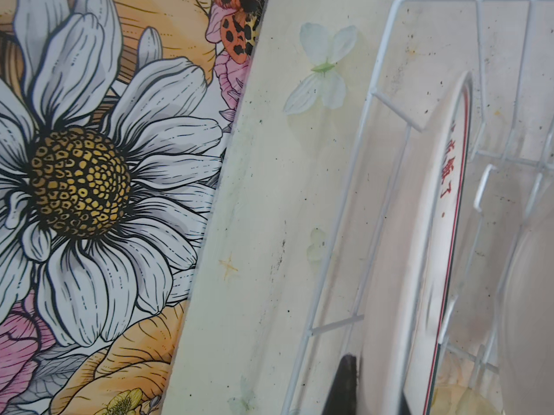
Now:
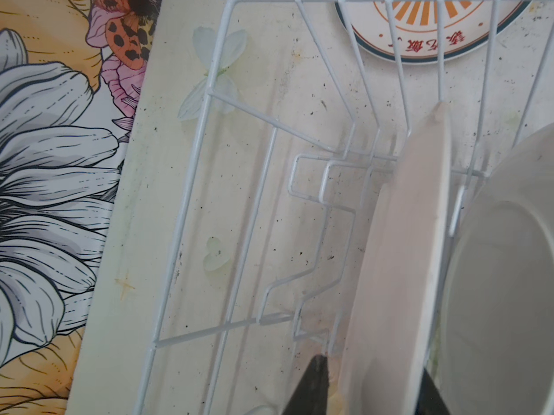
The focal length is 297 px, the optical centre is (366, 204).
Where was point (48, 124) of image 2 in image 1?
[173, 114]
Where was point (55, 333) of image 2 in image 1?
[165, 304]
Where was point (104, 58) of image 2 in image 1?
[217, 53]
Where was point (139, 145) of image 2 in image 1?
[244, 136]
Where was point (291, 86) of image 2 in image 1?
[404, 83]
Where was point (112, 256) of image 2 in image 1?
[215, 238]
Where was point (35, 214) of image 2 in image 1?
[158, 196]
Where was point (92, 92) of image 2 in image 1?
[206, 85]
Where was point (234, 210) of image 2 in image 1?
[339, 203]
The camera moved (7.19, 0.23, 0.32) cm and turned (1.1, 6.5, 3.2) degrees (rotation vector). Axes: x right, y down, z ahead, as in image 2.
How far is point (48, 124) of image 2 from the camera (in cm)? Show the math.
In image 1: (173, 114)
Lens distortion: small, but non-square pixels can throw off triangulation
Depth ≈ 31.7 cm
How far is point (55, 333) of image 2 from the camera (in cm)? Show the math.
In image 1: (165, 304)
Lens distortion: small, but non-square pixels can throw off triangulation
Depth ≈ 36.0 cm
